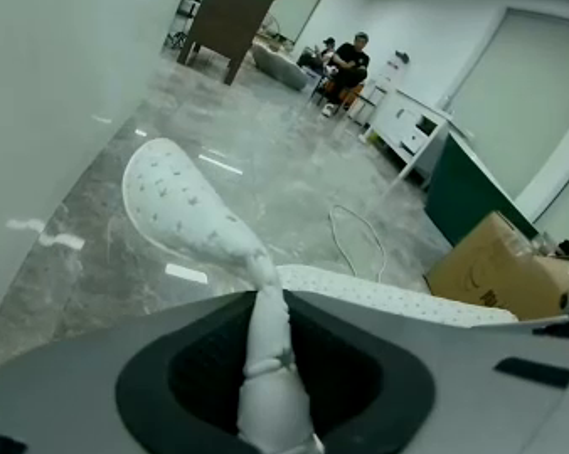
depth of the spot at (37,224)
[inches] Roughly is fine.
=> 15 inches
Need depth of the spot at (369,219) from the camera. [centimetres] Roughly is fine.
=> 130 centimetres
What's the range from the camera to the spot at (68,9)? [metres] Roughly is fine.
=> 0.18 metres
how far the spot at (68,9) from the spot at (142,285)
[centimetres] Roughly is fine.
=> 49 centimetres
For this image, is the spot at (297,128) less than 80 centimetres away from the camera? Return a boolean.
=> False
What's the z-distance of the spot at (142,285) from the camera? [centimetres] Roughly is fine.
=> 48 centimetres
